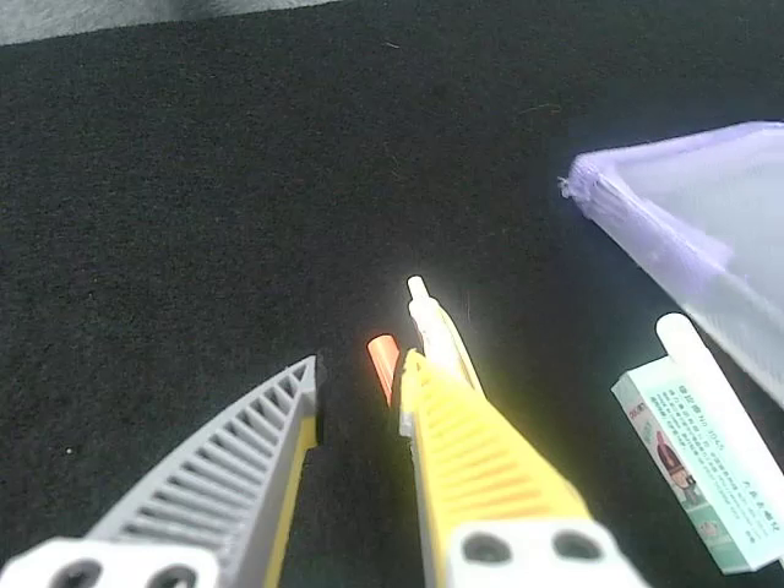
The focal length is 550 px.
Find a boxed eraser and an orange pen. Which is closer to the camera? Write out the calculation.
Boxed eraser: pixel (687, 461), depth: about 16.1 cm
Orange pen: pixel (382, 358), depth: about 18.6 cm
Depths: 16.1 < 18.6
Answer: boxed eraser
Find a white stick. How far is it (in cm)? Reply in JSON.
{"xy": [717, 393], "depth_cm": 17.1}
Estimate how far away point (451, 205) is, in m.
0.23
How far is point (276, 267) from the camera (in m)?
0.21
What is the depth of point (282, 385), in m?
0.12
